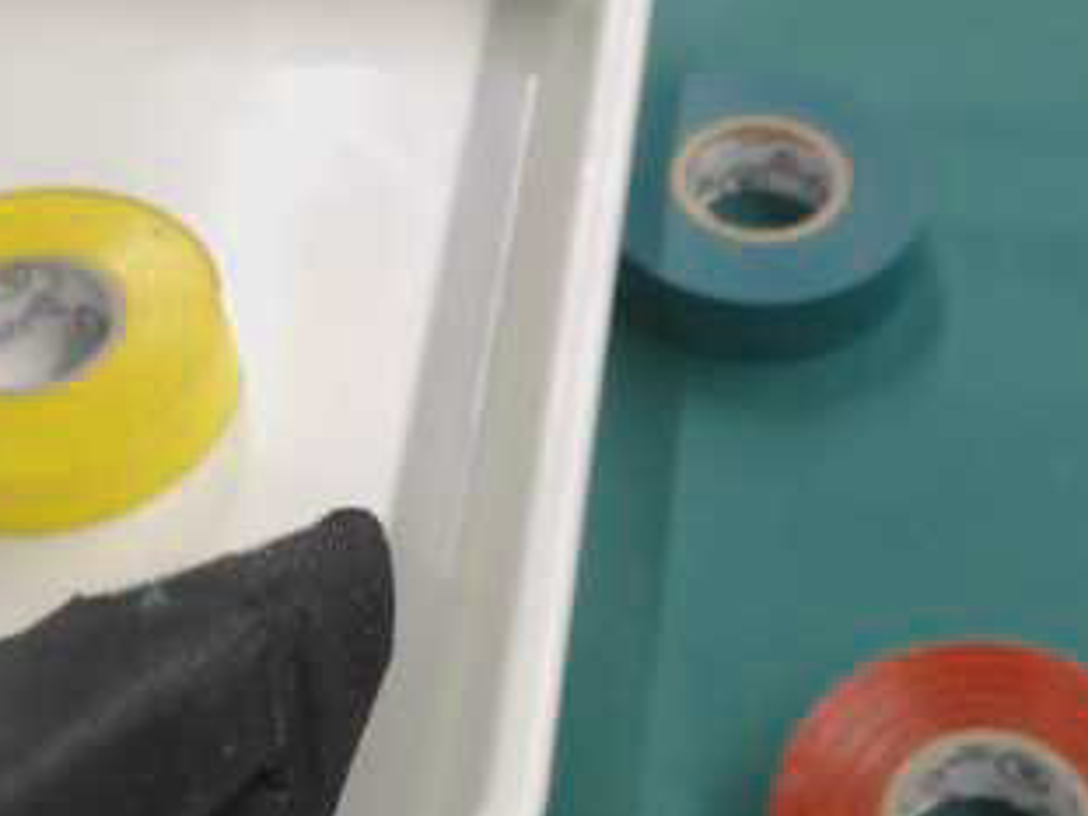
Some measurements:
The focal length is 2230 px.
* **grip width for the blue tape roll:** 55 mm.
